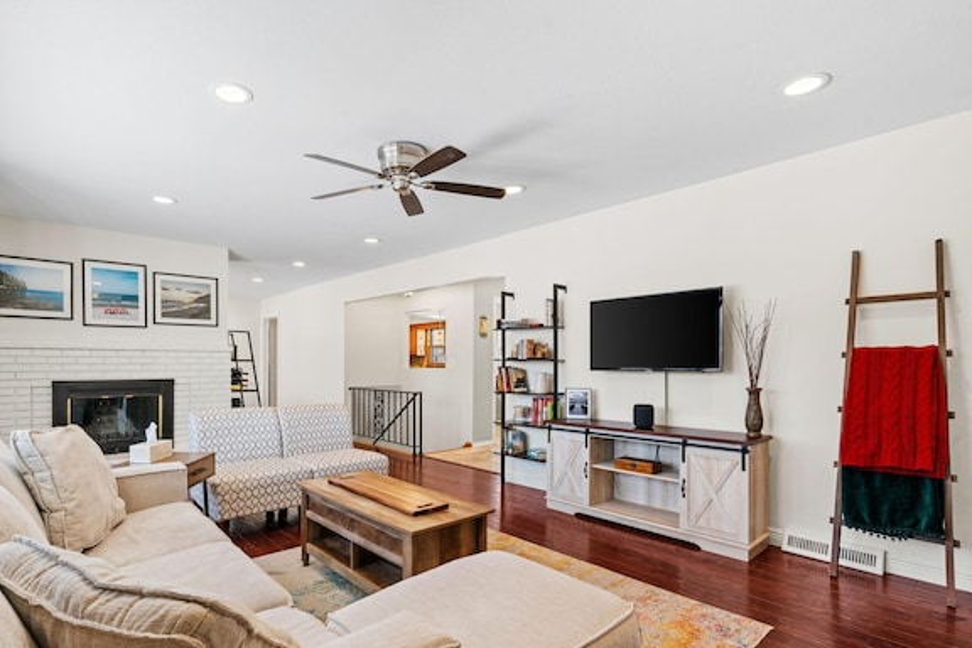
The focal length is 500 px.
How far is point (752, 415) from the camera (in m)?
3.23
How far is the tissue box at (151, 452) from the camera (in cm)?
297.5
